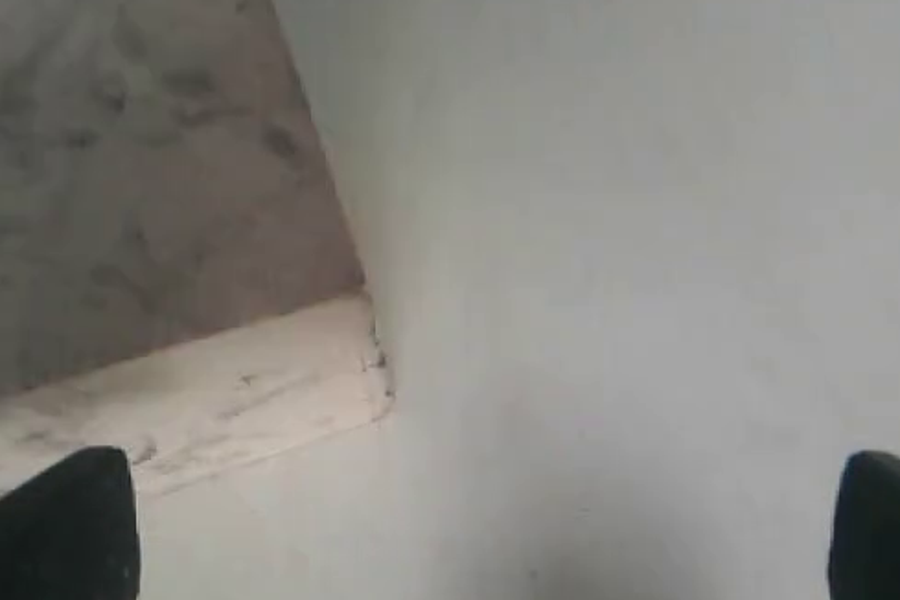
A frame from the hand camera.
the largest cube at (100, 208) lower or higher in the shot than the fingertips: Higher
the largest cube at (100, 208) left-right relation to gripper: Left
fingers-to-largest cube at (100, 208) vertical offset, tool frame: Up 2.9 cm
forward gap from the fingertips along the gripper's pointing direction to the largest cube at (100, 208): 3.8 cm
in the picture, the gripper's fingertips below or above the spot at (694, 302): Below
